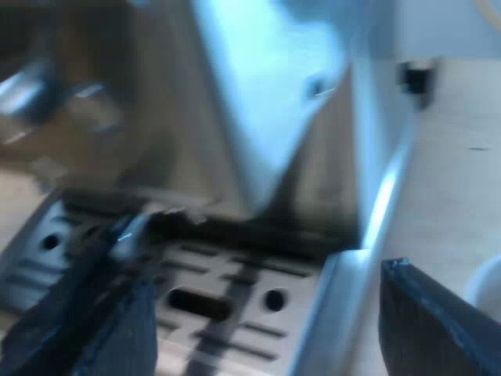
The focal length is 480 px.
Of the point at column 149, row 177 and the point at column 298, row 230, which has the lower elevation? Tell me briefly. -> It's the point at column 298, row 230.
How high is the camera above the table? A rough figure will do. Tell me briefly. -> The camera is at 37 cm.
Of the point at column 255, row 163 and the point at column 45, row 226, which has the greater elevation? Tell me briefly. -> It's the point at column 255, row 163.
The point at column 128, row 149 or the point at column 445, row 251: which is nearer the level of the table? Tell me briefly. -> It's the point at column 445, row 251.
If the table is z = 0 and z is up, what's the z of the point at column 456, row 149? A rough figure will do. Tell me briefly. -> Its height is 0 cm.
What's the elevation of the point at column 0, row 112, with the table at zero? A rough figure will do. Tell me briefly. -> It's 28 cm up.
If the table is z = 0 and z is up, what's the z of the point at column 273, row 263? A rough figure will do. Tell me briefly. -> It's 6 cm up.
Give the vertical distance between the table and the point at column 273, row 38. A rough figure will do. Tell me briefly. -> It's 28 cm up.
